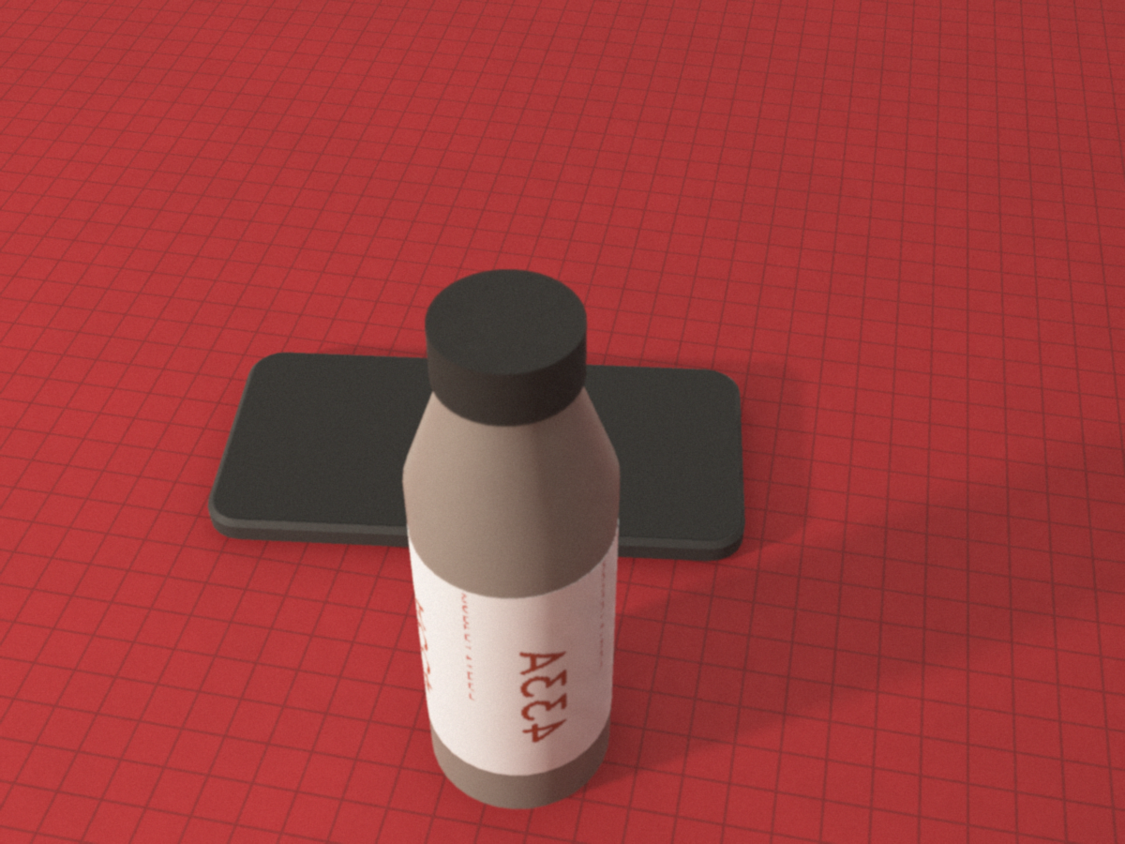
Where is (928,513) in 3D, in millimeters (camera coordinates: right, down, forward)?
(105, 26, 411)

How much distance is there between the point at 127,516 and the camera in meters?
0.41

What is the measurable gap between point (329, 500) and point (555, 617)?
127 mm

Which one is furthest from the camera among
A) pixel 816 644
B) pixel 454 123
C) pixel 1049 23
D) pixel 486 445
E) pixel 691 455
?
pixel 1049 23

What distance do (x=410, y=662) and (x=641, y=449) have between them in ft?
0.31

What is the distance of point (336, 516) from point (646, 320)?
130 mm

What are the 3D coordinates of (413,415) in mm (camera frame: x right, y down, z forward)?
(-44, -2, 428)

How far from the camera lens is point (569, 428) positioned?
273 mm

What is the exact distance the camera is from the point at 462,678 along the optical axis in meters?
0.31

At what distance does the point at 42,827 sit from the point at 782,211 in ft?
1.04

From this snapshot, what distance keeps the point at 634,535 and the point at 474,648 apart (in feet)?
0.33

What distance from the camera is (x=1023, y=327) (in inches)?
18.46

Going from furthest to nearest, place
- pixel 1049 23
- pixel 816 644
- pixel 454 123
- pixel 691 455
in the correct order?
pixel 1049 23 > pixel 454 123 > pixel 691 455 > pixel 816 644

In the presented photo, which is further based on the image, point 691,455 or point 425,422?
point 691,455

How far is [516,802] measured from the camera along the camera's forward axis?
34.1cm

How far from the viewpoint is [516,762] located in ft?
1.08

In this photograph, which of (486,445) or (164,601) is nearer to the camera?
(486,445)

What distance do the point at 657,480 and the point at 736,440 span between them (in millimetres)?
29

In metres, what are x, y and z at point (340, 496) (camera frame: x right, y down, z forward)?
(-0.062, 0.021, 0.404)

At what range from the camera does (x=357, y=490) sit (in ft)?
1.33

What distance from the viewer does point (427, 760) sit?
35.3 cm

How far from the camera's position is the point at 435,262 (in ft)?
1.62
